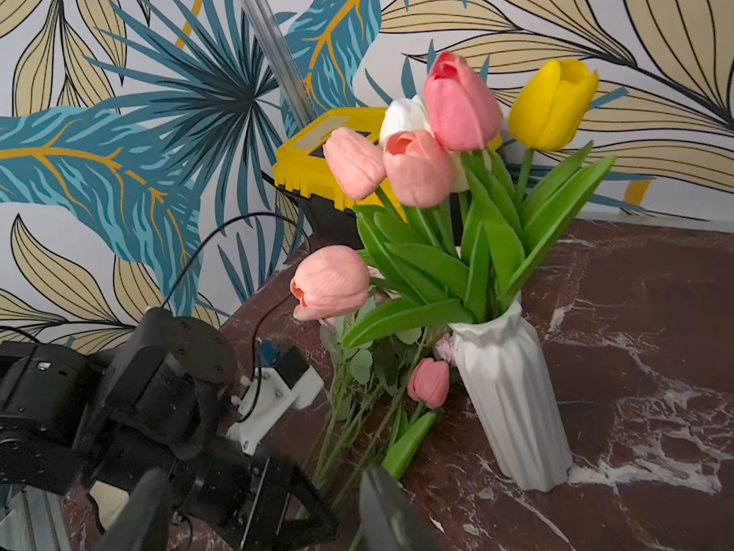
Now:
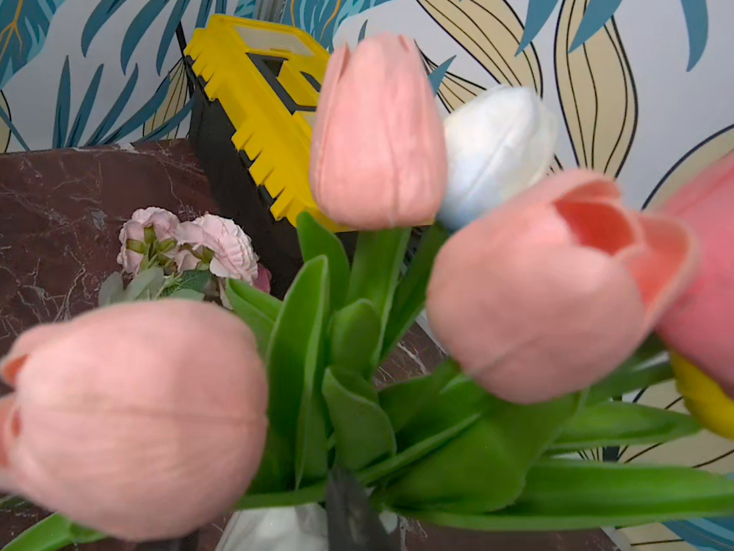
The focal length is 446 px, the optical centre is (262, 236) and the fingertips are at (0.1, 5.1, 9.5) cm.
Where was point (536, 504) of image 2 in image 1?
[527, 236]
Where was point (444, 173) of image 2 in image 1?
[377, 162]
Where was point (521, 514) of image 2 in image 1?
[532, 248]
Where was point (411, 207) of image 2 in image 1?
[373, 180]
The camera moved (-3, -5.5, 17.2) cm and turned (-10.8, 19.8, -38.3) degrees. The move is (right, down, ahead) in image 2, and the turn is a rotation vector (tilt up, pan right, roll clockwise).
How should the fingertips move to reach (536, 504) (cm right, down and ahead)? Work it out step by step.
Same point in image 1: (527, 236)
Lens distortion: small, but non-square pixels can throw off triangulation
Estimated depth ≈ 12.6 cm
Right of the camera ≈ 7.8 cm
Down from the camera ≈ 7.1 cm
From the fingertips = (right, down, depth) - fingertips = (7.8, 7.1, 12.6) - (0.1, 5.1, 9.5) = (7.7, 2.0, 3.1) cm
If I closed now, would that point be between the fingertips? no
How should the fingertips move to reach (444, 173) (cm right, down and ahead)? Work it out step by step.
Same point in image 1: (377, 162)
Lens distortion: small
With the camera's turn undone = (377, 162) rotated by (10.8, -19.8, 38.3) degrees = (280, 121)
Disparity in x = 280 - 444 = -164 px
Pixels from centre = 280 - 262 = 18 px
Depth = (focal length * move right - pixels from centre * move ahead) / disparity = (446 * (-3) - 18 * 17.2) / (-164) = (-1338 - 309.6) / (-164) = -1647.6 / (-164) = 10.0 cm
Right of the camera = (x - centre x) * depth / focal length = (444 - 262) * 10.0 / 446 = 4.1 cm
Down from the camera = (y - centre y) * depth / focal length = (173 - 236) * 10.0 / 446 = -1.4 cm
From the fingertips = (right, down, depth) - fingertips = (4.1, -1.4, 10.0) - (0.1, 5.1, 9.5) = (4.0, -6.5, 0.5) cm
If I closed now, would that point be between the fingertips? no
